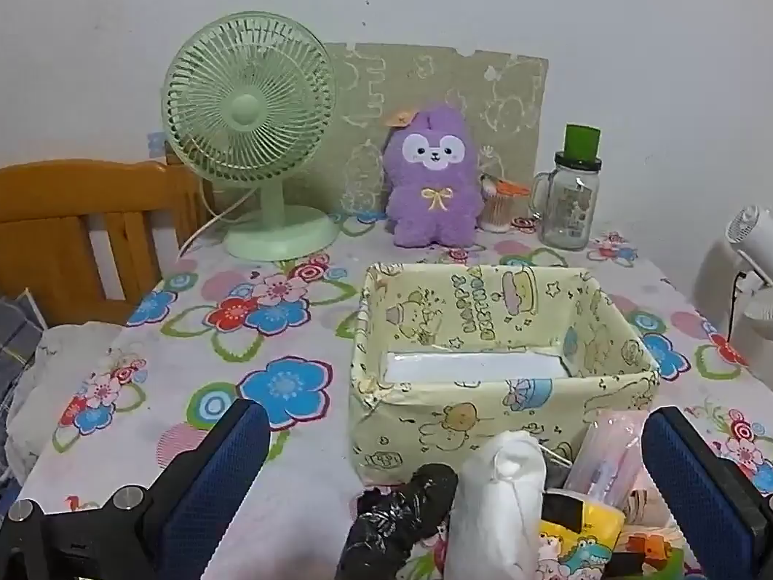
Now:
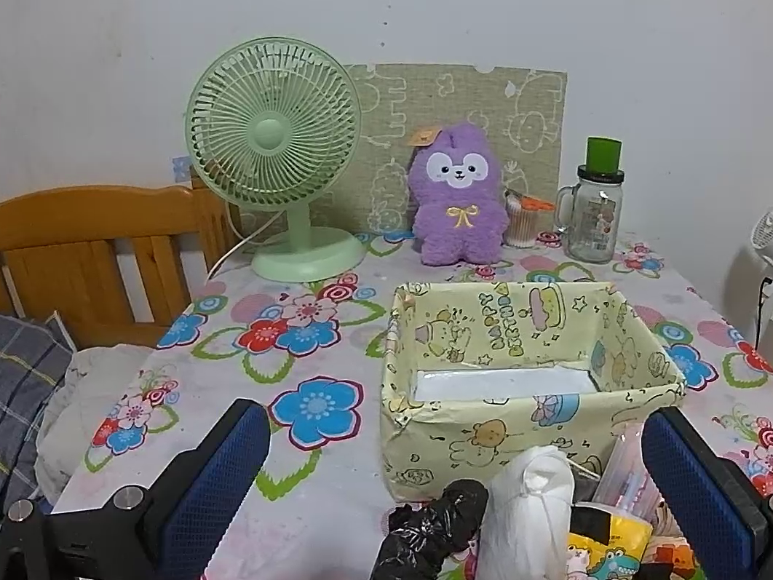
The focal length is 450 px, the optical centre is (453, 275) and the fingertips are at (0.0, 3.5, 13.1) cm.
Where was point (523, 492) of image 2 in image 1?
[494, 477]
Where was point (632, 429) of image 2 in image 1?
[605, 417]
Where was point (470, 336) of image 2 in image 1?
[442, 318]
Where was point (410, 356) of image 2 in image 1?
[380, 337]
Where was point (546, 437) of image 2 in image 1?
[517, 422]
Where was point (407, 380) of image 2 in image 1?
[377, 361]
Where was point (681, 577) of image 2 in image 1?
[654, 567]
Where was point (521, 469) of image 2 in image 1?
[492, 455]
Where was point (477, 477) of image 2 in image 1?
[447, 461]
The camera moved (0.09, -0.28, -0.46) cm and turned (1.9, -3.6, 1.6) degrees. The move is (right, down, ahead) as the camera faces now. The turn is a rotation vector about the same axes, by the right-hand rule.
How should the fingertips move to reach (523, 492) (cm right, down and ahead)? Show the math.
In image 1: (494, 477)
Lens distortion: too large to triangulate
Depth by eye: about 21.9 cm
Right of the camera: about 3.8 cm
Down from the camera: about 11.6 cm
From the fingertips = (right, down, depth) - fingertips = (3.8, 11.6, 21.9) - (0.0, 3.5, 13.1) = (3.8, 8.1, 8.8) cm
Between the fingers? no
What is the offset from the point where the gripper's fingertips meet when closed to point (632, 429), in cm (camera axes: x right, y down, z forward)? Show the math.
In image 1: (605, 417)
Lens distortion: too large to triangulate
Depth by eye: about 26.3 cm
Right of the camera: about 11.7 cm
Down from the camera: about 10.0 cm
From the fingertips = (right, down, depth) - fingertips = (11.7, 10.0, 26.3) - (0.0, 3.5, 13.1) = (11.7, 6.5, 13.2) cm
Between the fingers? no
